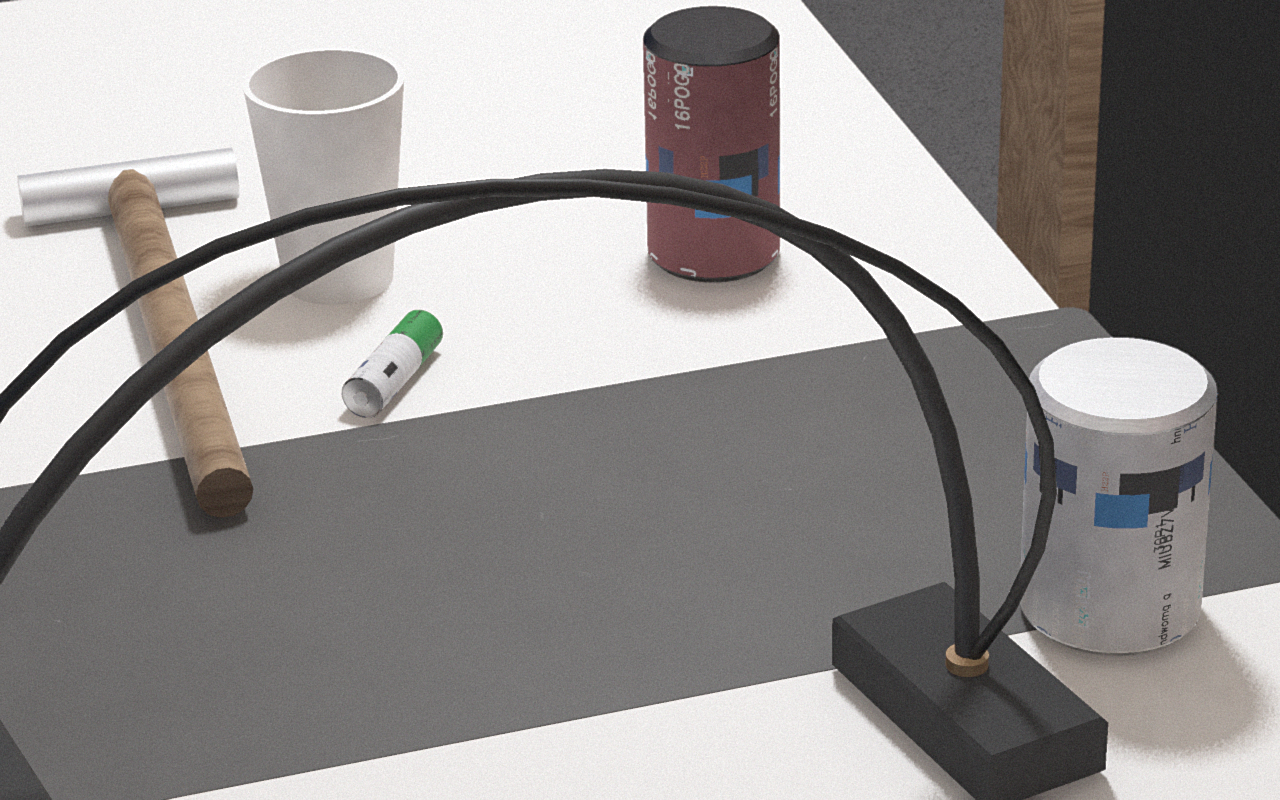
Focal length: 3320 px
Query: How far is the hammer at pixel (168,305) located from the can at pixel (712,135)?
Result: 0.27 m.
Query: Tell me the distance from the viewpoint to the can at pixel (712,135).
Result: 1.58 m.
Query: How far away does point (811,25) sit from the point where this was shot?
Result: 1.90 m.
Query: need distance point (204,248) to point (1265,496)
Result: 1.15 m.
Query: Can you see whether point (27,517) or the cup at pixel (328,153) is farther from the camera?
Result: The cup at pixel (328,153).
